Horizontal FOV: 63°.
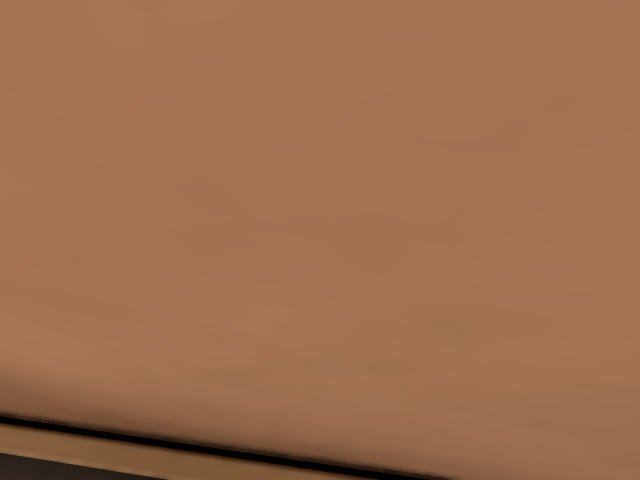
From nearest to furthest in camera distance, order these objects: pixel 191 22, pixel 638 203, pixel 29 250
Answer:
pixel 191 22, pixel 638 203, pixel 29 250

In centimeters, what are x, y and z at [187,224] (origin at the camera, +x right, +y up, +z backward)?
(-4.6, 0.5, -18.1)

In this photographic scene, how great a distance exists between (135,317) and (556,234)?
0.748 feet

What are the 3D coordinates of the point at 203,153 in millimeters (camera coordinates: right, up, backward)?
(-32, 23, -142)

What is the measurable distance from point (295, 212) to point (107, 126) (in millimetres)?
59

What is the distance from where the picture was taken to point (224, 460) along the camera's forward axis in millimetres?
923

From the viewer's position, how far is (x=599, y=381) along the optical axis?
0.902ft

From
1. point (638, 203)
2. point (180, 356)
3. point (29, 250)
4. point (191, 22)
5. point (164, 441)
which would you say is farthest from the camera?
point (164, 441)

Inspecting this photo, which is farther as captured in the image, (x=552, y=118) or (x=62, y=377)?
(x=62, y=377)

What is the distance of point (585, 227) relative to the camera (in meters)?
0.147

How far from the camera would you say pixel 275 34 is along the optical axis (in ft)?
0.336

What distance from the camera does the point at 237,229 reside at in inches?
7.06

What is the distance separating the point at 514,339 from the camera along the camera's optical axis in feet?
0.777

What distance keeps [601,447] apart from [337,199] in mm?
414

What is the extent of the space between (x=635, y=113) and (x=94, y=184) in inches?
5.85

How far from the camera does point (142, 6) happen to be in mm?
101

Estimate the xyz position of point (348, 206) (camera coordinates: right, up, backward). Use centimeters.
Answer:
(0.8, 1.0, -15.6)

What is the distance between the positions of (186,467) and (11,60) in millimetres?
933

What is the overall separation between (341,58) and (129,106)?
0.185 feet

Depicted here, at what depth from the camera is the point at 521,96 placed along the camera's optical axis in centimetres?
10.7

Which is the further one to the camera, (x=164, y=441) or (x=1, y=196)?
(x=164, y=441)

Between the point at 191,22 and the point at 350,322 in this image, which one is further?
the point at 350,322

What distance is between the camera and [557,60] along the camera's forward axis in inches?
3.87
